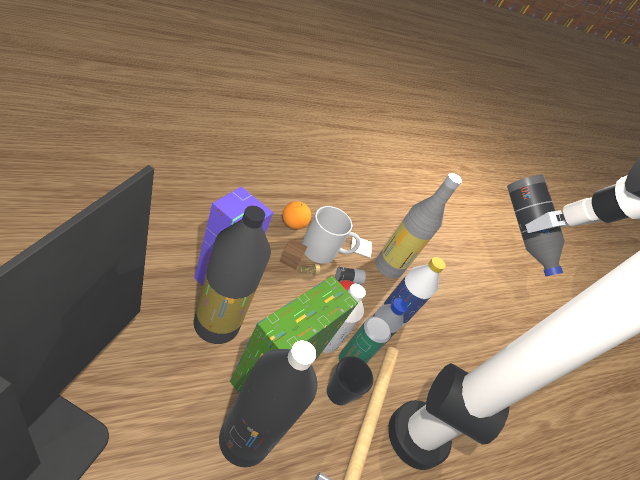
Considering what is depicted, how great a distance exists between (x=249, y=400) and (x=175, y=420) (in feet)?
0.733

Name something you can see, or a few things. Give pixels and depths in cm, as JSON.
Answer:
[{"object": "bottle", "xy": [417, 287], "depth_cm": 90.0}]

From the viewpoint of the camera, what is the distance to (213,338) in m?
0.809

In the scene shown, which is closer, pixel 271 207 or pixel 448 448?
pixel 448 448

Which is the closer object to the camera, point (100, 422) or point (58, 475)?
point (58, 475)

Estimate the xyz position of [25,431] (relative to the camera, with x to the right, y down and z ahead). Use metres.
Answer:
(-0.338, 0.220, 0.513)

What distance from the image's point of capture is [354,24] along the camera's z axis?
2062mm

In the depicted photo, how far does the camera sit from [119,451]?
2.178 feet

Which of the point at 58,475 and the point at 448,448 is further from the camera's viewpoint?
the point at 448,448

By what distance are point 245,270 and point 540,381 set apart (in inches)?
16.83

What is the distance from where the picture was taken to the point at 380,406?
0.830 m

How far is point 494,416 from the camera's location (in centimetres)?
67.8

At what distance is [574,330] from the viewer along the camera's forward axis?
51.5cm

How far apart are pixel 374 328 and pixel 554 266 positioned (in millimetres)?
343

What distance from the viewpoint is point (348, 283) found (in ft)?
3.106

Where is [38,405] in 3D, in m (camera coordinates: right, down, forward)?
(-0.360, 0.212, 0.572)

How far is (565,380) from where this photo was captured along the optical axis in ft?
3.495

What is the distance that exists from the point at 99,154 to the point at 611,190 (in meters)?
1.019
